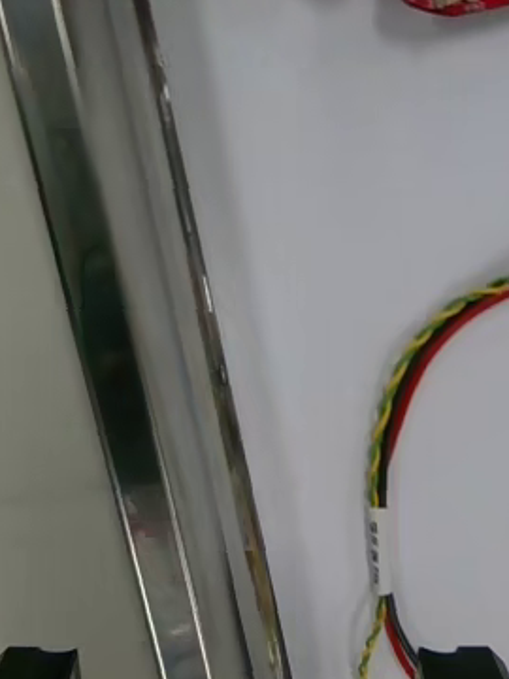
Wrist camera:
Looking through the camera, the metal tray @ (97, 272) is about 5.2 in away.
The camera's distance to the point at (123, 49) comes out to 5.6 in.
In this photo, of the point at (415, 221) and the point at (119, 612), the one closer to the camera is the point at (415, 221).
Comparing how far the point at (327, 655) and the point at (321, 78) are from the camera, the nearer is the point at (321, 78).
The point at (481, 281) is at a depth of 6.5 in.
The image puts the point at (225, 174) at a depth of 6.1 in.
From the metal tray @ (97, 272) to the point at (321, 78) it is 2.5 in.
A string stretched from the point at (119, 612) to the point at (481, 281) would measure 4.7 in.
